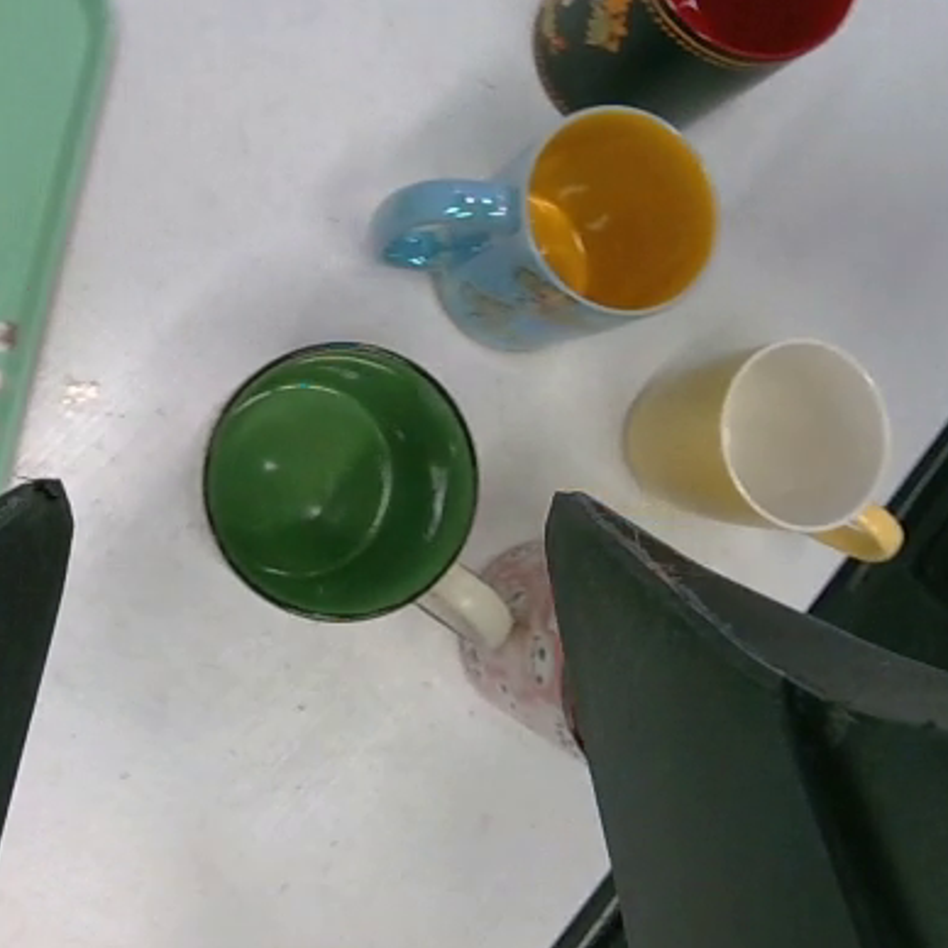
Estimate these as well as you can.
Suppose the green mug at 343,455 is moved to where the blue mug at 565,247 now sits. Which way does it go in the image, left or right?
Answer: right
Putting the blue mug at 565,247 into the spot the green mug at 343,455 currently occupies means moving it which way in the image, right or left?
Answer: left
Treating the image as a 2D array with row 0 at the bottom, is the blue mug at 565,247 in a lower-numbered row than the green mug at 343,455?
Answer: no
